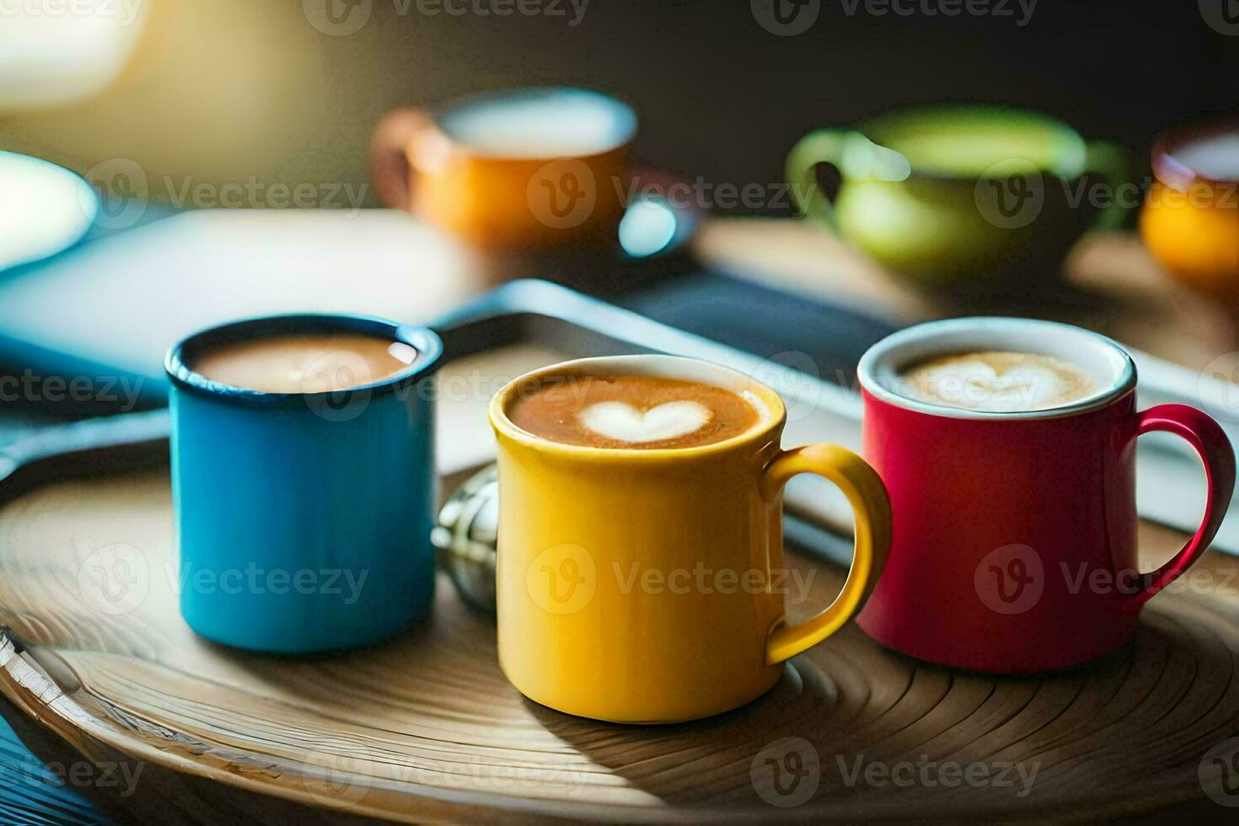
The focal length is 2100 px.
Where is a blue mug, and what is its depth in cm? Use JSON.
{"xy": [303, 496], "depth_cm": 63.0}
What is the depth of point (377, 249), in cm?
104.4
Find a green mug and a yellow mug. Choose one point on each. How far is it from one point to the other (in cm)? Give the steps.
Green mug: at (960, 191), depth ≈ 86.2 cm
Yellow mug: at (661, 556), depth ≈ 59.1 cm
Offset across the image ≈ 18.4 cm
Depth offset = 86.2 − 59.1 = 27.1 cm
Straight-line distance = √(offset across the image² + depth offset²) = √(18.4² + 27.1²) = 32.8 cm
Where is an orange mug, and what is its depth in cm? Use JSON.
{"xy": [509, 168], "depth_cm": 95.4}
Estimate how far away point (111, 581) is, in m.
0.688
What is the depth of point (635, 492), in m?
0.586
